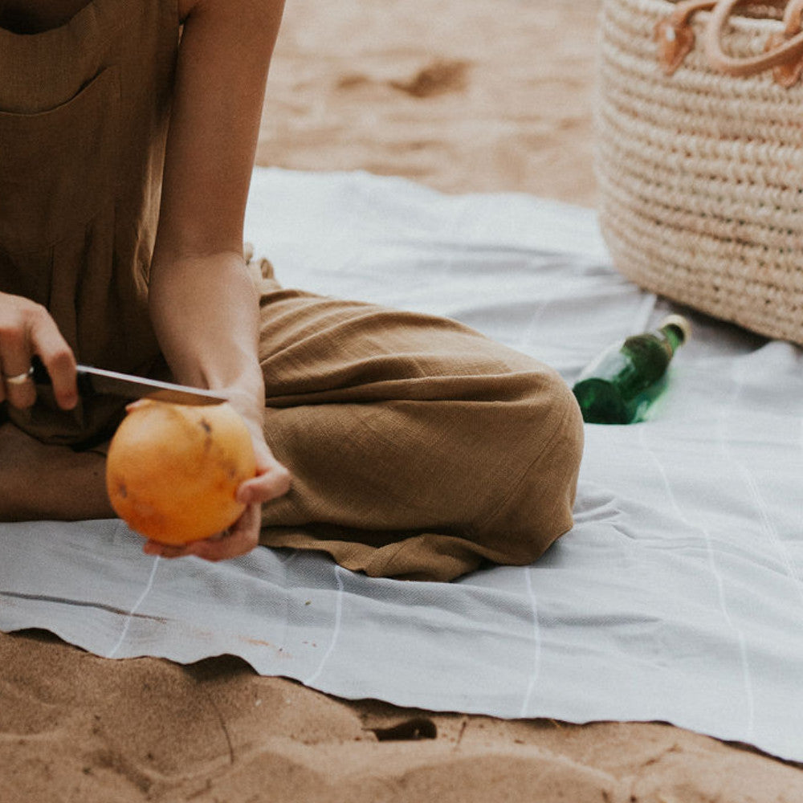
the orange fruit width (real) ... 101 millimeters.
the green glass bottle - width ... 71 millimeters.
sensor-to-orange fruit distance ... 1101 millimeters.
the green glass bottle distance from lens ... 1751 millimeters.
